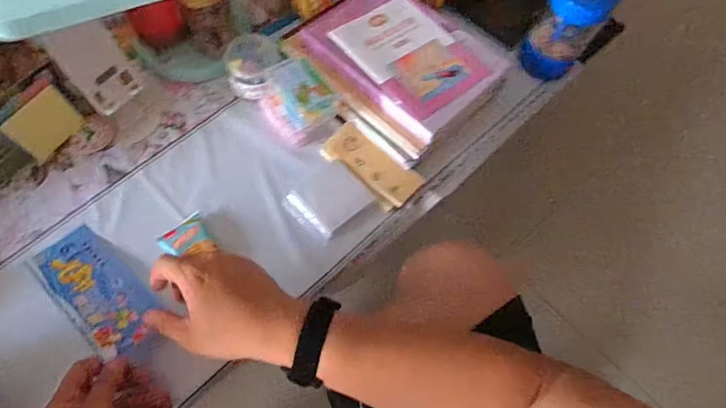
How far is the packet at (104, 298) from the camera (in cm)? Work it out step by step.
Edge pixels: (57, 240), (142, 344)
Real span ≈ 14.8 cm
Span in pixels = sqrt((142 - 57)^2 + (344 - 240)^2) = 134 px
Focal length ≈ 470 px
Depth = focal length * real span / span in pixels = 470 * 14.8 / 134 = 51.9 cm
